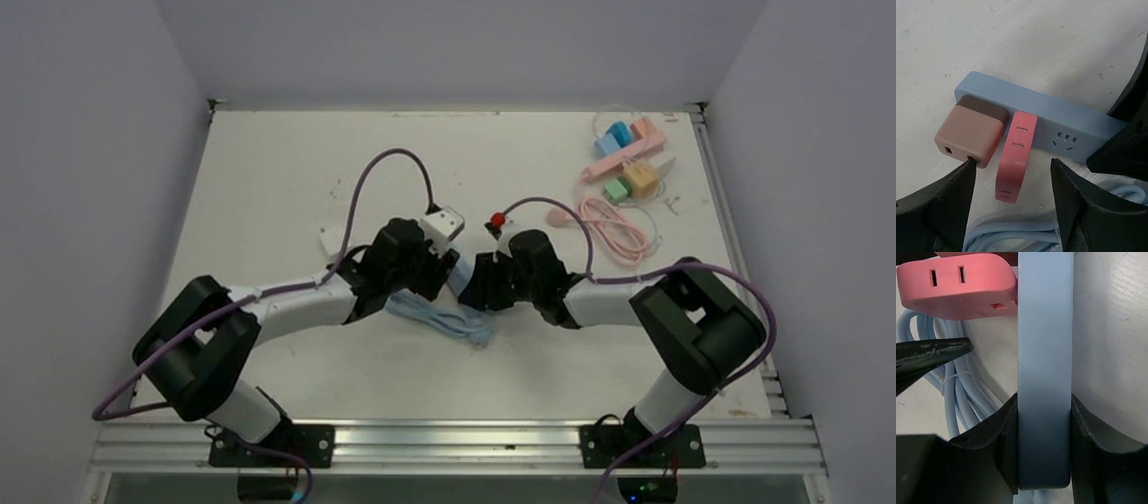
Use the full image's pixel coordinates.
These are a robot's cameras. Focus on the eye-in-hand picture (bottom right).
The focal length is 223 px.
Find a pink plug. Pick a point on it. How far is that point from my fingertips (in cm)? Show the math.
Where the fingertips would meet: pixel (1045, 398), depth ≈ 14.9 cm
Pink plug: pixel (954, 286), depth ≈ 9.7 cm
Ahead = object depth - fingertip depth = 9.7 - 14.9 = -5.2 cm
Right of the fingertips ≈ -3.9 cm
Down from the fingertips ≈ -5.5 cm
Straight-line distance = √(ahead² + right² + down²) = √((-5.2)² + (-3.9)² + (-5.5)²) = 8.5 cm
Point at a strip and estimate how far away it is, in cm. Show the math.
Position in the image: (1045, 334)
Opposite edges: (1018, 359), (1071, 360)
Size in pixels = √((1071 - 1018)² + (360 - 359)²) = 53 px
Actual size ≈ 2.6 cm
Depth = focal length · actual size / size in pixels = 223 · 2.6 / 53 = 10.9 cm
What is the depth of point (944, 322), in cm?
20.8
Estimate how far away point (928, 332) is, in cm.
20.5
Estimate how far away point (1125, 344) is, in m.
0.130
